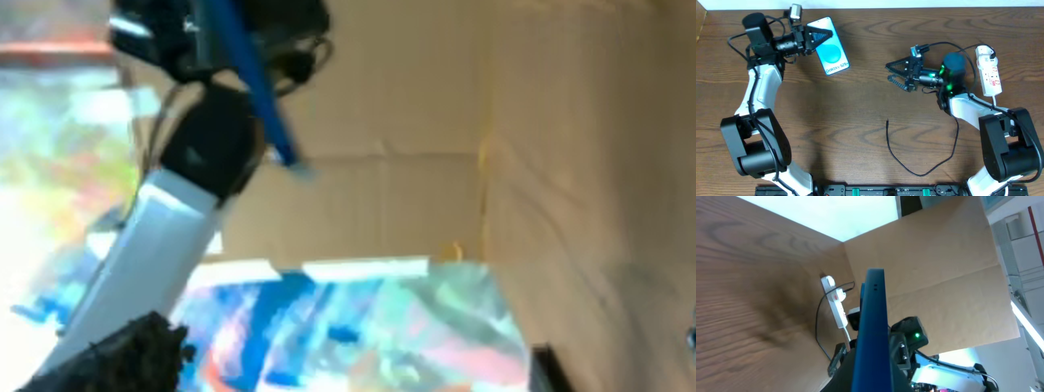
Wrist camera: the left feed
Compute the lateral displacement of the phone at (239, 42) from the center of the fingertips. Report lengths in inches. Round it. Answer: left: 4 inches
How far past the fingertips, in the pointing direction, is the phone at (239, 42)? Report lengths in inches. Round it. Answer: 8 inches
